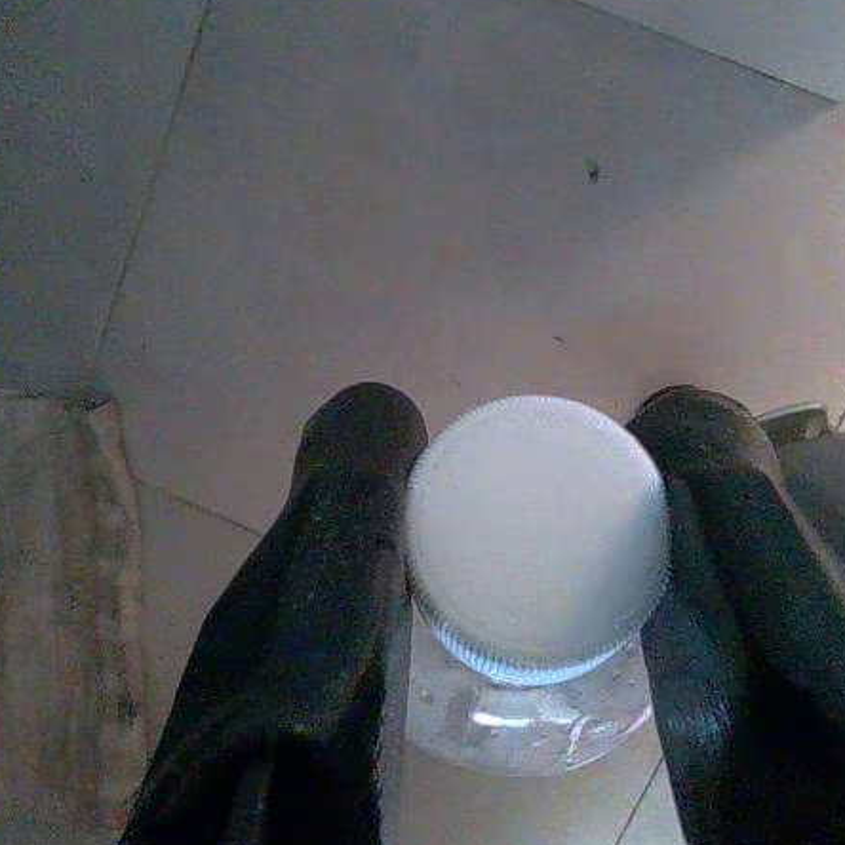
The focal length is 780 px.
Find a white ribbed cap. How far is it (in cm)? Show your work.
Location: (539, 503)
Edge pixels: (410, 540), (667, 540)
Apparent size = 667 - 410 = 257 px
True size ~ 2.6 cm
Depth = focal length * true size / apparent size = 780 * 2.6 / 257 = 7.9 cm
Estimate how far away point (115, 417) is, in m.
0.635
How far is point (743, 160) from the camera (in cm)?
56.7
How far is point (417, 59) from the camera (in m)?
0.584
